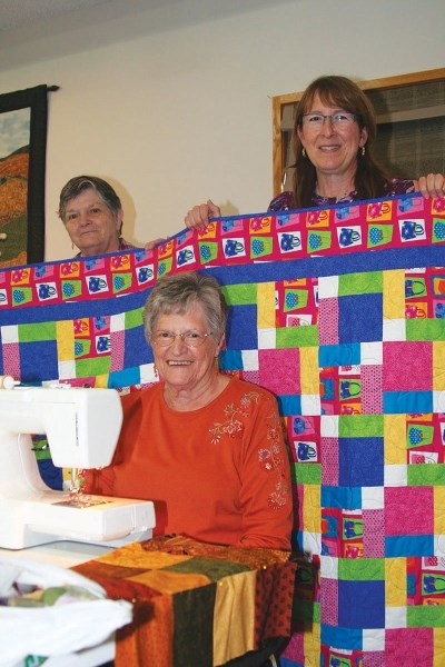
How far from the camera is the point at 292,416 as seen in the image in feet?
6.73

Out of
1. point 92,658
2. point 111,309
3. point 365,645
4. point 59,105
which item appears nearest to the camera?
point 92,658

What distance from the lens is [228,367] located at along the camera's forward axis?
7.09ft

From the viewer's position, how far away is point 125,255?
93.8 inches

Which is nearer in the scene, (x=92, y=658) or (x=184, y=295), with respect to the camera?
(x=92, y=658)

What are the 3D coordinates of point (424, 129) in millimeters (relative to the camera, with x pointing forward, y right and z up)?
(3398, 912, 922)

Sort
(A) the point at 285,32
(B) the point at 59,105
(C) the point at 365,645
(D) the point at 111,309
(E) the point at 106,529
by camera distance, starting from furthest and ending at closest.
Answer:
(B) the point at 59,105, (A) the point at 285,32, (D) the point at 111,309, (C) the point at 365,645, (E) the point at 106,529

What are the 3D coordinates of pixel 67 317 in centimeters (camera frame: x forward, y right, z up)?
(246, -51, 5)

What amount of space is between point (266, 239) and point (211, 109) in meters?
1.95

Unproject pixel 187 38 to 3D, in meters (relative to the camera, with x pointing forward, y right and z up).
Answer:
(3.91, -0.18, 1.53)

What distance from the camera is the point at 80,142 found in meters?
4.27

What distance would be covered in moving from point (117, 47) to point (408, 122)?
1.70 metres

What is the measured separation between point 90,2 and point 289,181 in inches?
63.1

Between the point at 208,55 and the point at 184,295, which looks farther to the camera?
the point at 208,55

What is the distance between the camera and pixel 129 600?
112 centimetres

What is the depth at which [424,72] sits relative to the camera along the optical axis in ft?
10.8

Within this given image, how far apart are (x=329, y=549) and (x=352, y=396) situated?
0.40 meters

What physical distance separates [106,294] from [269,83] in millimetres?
1777

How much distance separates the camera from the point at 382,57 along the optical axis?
11.2 feet

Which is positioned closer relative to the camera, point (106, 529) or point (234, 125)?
point (106, 529)

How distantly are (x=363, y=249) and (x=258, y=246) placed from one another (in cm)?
30

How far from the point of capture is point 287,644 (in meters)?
1.93

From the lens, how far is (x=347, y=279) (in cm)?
200
